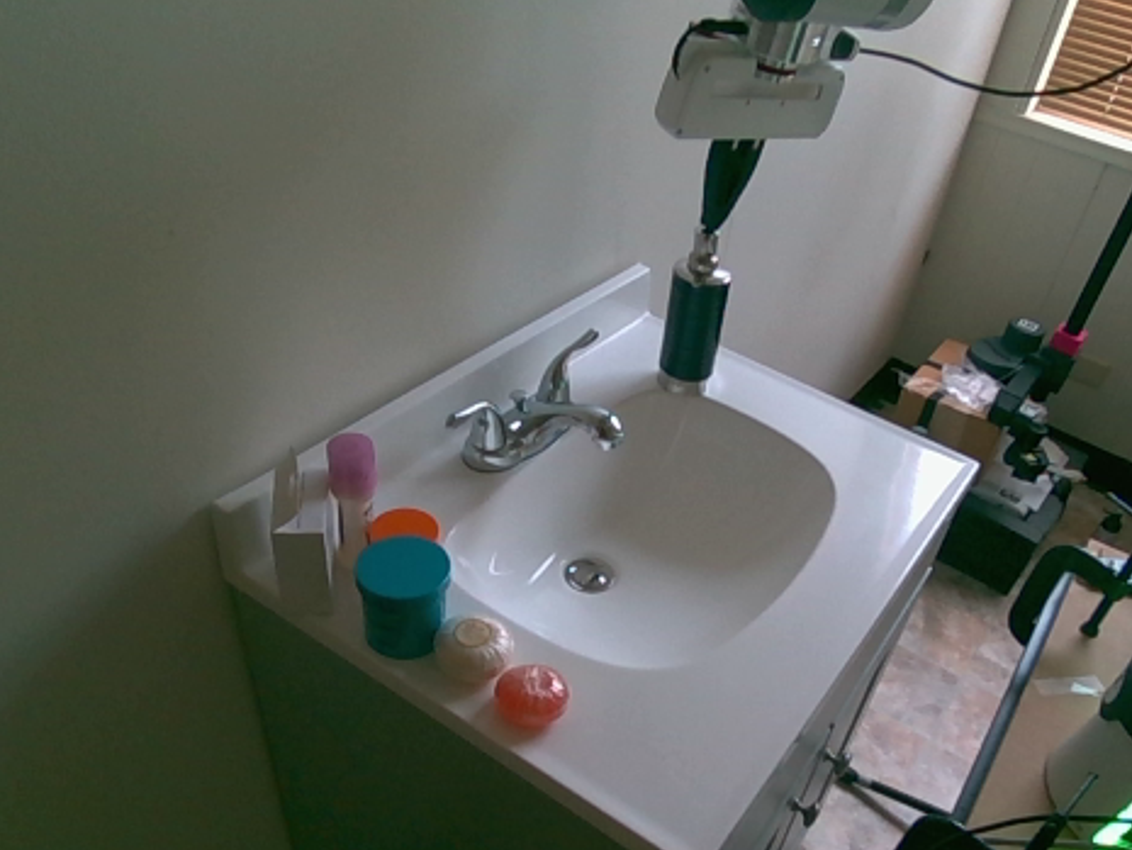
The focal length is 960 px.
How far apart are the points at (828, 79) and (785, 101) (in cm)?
5.1
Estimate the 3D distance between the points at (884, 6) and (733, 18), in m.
0.151
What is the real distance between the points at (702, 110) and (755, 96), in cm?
6.1
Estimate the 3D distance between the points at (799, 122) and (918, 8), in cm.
18.7
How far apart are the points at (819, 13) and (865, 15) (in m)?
0.047
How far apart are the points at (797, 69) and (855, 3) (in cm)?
16.3
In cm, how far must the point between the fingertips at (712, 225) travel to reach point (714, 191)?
4.1
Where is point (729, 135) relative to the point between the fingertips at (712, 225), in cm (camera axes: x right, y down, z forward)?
1.0, -5.2, -9.2
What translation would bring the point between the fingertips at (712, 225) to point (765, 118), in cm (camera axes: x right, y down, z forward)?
4.5, -7.3, -8.2
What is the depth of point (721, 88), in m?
0.853
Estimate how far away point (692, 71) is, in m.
0.822
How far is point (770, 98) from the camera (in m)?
0.891
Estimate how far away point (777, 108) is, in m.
0.904
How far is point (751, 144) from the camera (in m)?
0.926
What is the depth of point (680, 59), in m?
0.821
